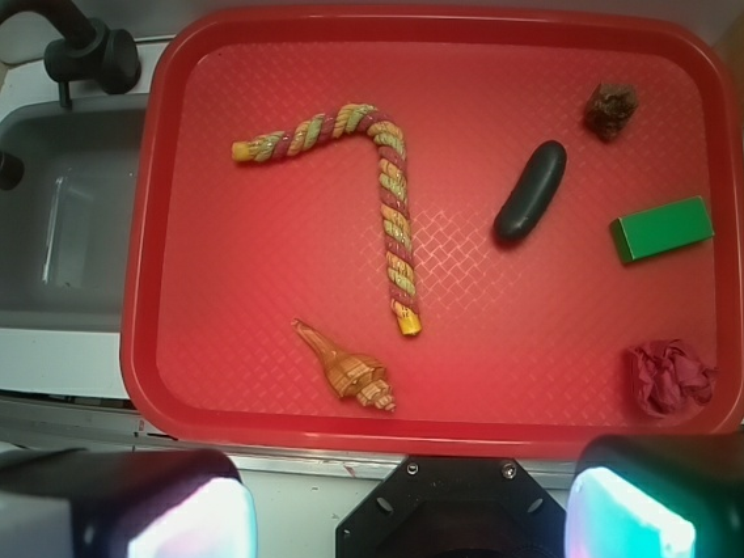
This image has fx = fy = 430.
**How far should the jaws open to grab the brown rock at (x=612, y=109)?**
30 millimetres

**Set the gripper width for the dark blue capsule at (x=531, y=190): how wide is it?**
25 millimetres

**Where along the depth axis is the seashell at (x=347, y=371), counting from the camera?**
281 millimetres

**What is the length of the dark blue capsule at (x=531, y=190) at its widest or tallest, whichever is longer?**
78 millimetres

